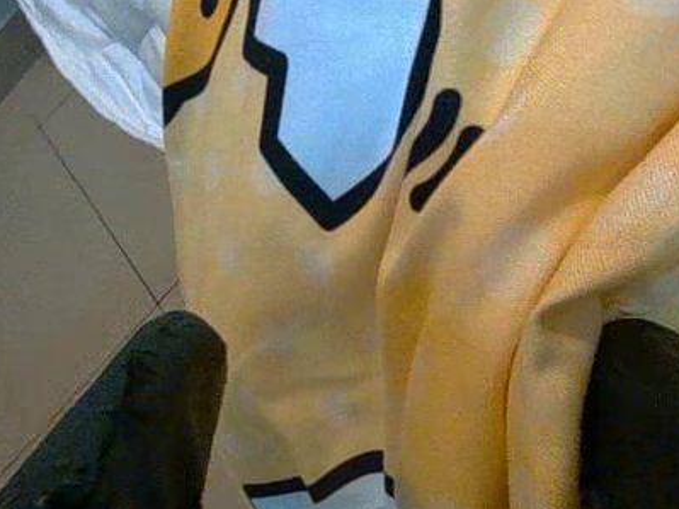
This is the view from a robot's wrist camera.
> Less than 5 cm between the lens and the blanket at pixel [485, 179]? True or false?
false
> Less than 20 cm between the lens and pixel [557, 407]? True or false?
true
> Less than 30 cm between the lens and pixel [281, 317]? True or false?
true
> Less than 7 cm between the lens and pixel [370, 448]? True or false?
false
